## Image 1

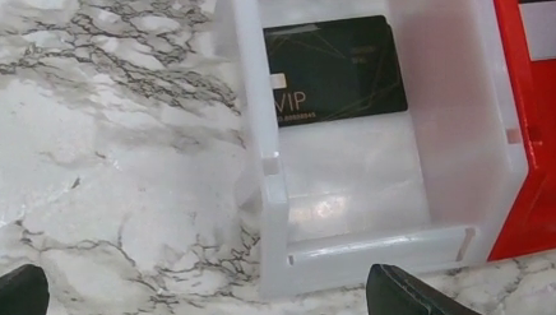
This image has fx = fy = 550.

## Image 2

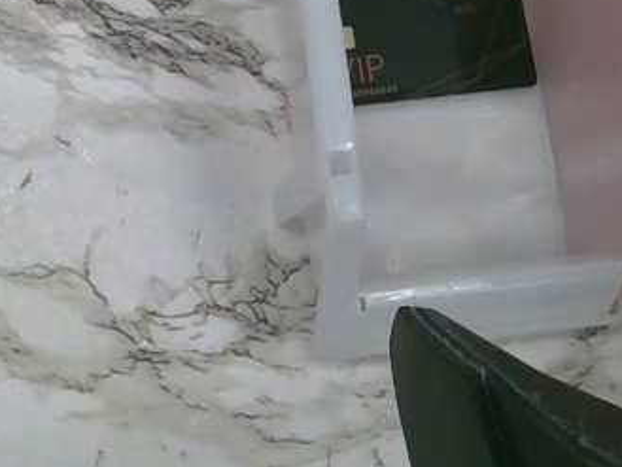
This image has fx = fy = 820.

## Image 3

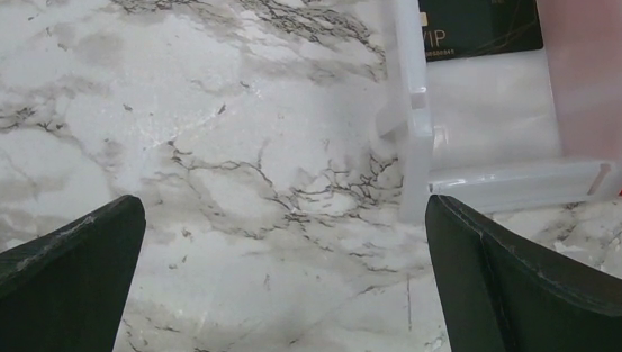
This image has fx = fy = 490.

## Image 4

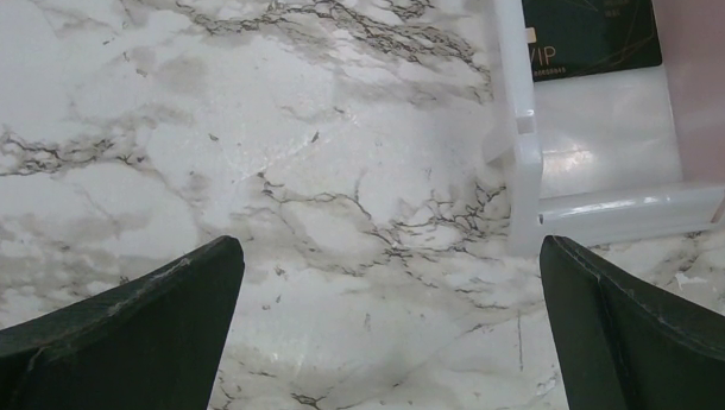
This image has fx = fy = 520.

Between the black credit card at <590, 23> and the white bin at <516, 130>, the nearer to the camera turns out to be the white bin.
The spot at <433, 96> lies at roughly 28 cm from the camera.
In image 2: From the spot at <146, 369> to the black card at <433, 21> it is 17 cm.
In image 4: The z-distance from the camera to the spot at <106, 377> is 9 cm.
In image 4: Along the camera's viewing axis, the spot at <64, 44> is 30 cm out.
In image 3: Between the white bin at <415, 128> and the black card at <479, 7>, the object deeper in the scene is the black card.
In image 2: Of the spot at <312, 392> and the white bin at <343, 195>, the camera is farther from the spot at <312, 392>.
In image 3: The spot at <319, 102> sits 29 cm from the camera.
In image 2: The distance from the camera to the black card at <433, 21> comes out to 32 cm.
